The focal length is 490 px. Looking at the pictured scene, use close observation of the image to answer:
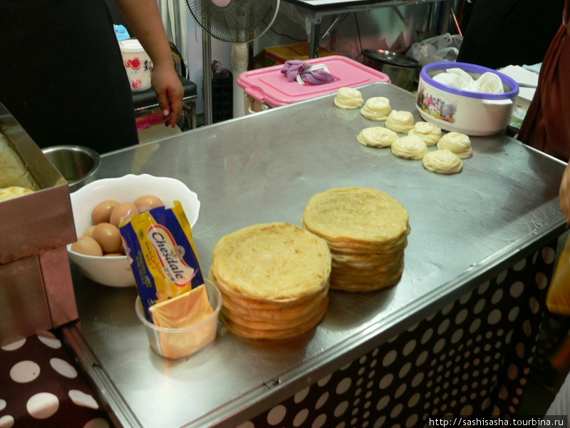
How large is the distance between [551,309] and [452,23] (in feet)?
13.2

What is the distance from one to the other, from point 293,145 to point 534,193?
2.24ft

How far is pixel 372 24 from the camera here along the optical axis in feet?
14.1

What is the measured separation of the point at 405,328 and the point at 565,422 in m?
0.46

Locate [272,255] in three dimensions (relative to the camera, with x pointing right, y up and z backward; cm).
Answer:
(-2, -7, -89)

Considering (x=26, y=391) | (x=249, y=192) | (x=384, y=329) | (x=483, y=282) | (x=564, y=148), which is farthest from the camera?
(x=564, y=148)

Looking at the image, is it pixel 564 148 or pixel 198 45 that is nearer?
pixel 564 148

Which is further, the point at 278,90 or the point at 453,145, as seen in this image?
the point at 278,90

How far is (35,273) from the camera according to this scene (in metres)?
0.75

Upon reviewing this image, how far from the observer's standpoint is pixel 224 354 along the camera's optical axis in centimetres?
82

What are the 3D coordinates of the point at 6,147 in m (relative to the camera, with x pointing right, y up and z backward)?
(-0.51, 0.12, -0.90)

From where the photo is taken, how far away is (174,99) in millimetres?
1583

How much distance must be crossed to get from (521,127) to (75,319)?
57.6 inches

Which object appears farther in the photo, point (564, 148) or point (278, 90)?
point (278, 90)

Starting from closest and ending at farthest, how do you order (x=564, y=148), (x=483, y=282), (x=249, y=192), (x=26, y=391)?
1. (x=26, y=391)
2. (x=483, y=282)
3. (x=249, y=192)
4. (x=564, y=148)

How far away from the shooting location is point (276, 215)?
3.85 feet

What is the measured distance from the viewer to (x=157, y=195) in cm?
105

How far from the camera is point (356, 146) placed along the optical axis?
1.52m

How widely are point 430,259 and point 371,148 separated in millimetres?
543

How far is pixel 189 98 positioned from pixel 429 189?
6.23ft

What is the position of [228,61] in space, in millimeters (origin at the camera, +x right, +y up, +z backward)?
(-447, 1200, -3875)

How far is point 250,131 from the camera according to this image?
1537 millimetres

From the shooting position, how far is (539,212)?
1.24 meters
